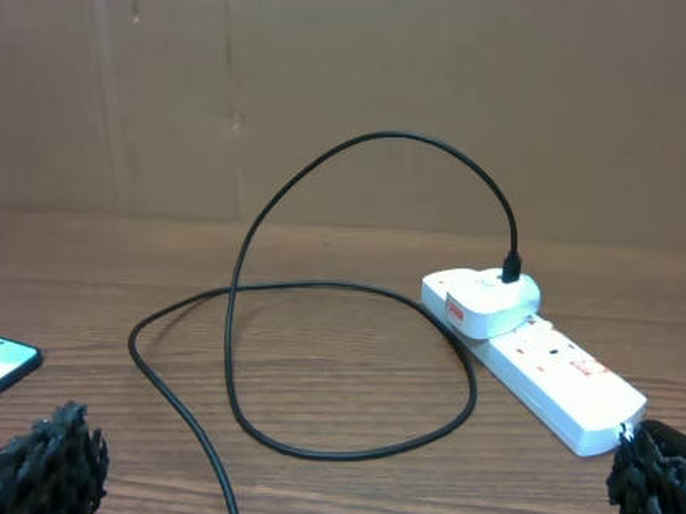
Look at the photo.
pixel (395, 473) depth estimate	312mm
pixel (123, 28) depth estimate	572mm
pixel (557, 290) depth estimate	506mm
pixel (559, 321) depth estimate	459mm
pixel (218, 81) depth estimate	584mm
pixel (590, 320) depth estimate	459mm
